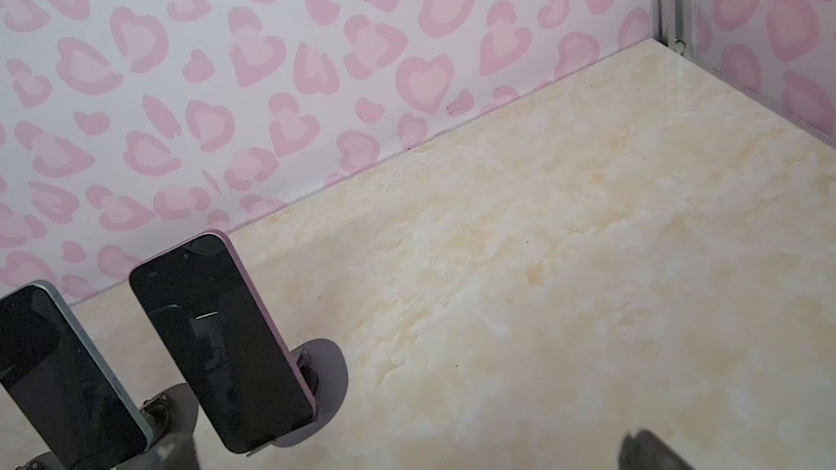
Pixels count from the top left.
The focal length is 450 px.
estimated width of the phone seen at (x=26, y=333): 0.074 m
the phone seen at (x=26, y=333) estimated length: 0.145 m
